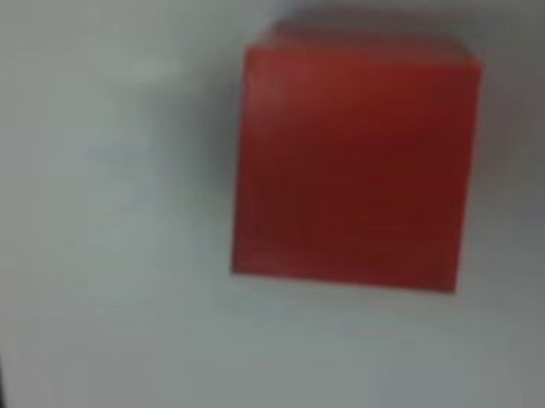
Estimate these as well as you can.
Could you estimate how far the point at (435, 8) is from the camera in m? Somewhere near 0.174 metres.
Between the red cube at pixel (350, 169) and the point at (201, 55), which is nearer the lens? That would be the red cube at pixel (350, 169).
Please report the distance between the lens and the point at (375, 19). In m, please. Roughly 0.176 metres.
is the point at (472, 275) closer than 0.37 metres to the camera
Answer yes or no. yes
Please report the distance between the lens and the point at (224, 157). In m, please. The camera is 0.185 metres from the point at (224, 157).
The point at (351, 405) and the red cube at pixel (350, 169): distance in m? About 0.065 metres.
